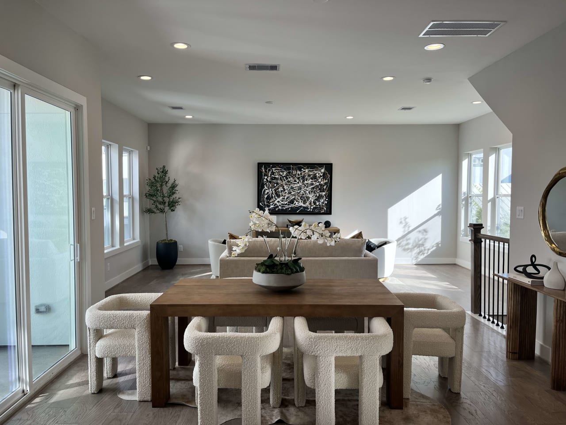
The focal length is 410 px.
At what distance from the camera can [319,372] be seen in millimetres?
2119

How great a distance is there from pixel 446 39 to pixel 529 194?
58.0 inches

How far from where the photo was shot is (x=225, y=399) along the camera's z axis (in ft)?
8.41

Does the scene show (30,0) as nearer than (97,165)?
Yes

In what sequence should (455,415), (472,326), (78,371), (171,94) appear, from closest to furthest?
1. (455,415)
2. (78,371)
3. (472,326)
4. (171,94)

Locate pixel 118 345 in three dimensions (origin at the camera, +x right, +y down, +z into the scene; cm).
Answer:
(-103, 83, 256)

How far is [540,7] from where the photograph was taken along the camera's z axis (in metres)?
2.76

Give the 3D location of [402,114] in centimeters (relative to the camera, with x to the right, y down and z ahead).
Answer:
(193, -158, 659)

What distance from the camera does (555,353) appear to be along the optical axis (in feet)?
9.04

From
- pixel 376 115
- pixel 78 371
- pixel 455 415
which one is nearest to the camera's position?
pixel 455 415

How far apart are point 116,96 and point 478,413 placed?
5.26 metres

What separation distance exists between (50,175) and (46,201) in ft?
0.65

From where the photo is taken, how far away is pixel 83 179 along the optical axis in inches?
127

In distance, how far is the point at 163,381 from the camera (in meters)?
2.46

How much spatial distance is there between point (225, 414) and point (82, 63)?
2.89m

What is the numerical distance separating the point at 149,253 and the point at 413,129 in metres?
5.41

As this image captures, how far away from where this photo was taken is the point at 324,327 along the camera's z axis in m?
3.02

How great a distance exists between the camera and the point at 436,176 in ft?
24.9

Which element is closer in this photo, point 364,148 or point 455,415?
point 455,415

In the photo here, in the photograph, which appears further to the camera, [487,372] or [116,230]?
[116,230]

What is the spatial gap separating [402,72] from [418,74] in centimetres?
19

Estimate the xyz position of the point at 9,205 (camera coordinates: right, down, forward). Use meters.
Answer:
(-1.65, -0.04, 2.45)

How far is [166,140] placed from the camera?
7.48 meters
